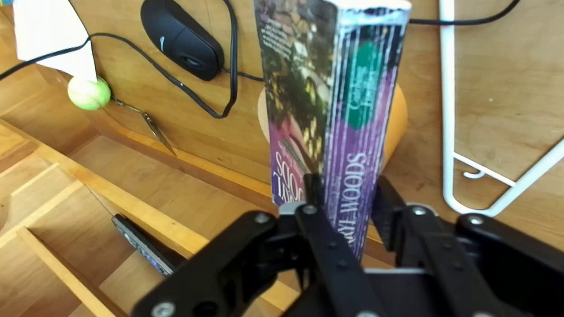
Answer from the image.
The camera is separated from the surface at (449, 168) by 26.2 centimetres.
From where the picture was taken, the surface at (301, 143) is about 16.1 centimetres away.
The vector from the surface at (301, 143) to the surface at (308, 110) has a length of 2.3 centimetres.
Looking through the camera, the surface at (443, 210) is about 30.4 centimetres away.
